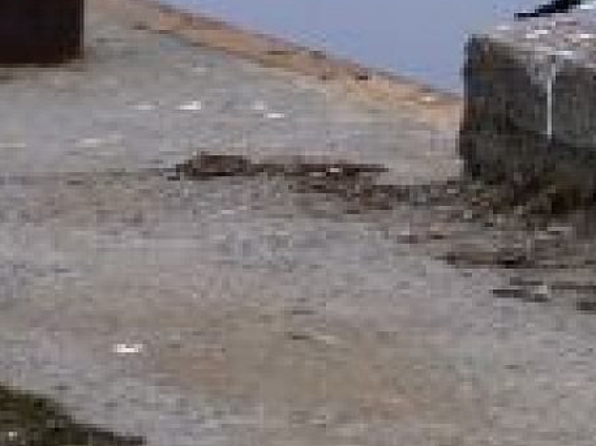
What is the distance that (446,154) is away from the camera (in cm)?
862

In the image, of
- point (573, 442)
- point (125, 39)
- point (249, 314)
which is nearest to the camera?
point (573, 442)

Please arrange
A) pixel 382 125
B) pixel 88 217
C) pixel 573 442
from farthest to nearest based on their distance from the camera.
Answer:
pixel 382 125 → pixel 88 217 → pixel 573 442

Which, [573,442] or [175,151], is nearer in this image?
[573,442]

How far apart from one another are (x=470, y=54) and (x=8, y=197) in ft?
4.54

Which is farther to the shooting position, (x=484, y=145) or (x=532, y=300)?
(x=484, y=145)

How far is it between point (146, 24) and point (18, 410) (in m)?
5.89

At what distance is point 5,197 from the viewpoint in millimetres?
7888

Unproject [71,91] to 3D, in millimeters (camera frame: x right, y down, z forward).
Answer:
(-797, -461, 9681)

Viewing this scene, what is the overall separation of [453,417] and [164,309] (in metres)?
1.10

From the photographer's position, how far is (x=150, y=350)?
601cm

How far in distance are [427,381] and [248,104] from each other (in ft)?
12.4

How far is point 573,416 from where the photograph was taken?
5.57 m

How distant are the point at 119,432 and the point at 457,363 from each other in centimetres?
93

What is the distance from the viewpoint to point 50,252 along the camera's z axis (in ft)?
23.2

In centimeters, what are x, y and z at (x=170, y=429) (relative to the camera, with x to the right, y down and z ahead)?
(-25, 40, 538)

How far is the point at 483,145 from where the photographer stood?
25.7 ft

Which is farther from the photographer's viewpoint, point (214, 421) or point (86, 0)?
point (86, 0)

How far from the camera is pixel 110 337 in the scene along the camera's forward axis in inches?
241

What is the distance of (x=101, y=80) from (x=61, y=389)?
4.31m

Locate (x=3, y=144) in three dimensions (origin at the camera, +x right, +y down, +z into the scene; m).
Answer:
(-0.93, -0.25, 8.72)

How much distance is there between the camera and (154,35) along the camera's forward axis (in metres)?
10.9

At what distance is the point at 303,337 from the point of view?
6170 millimetres
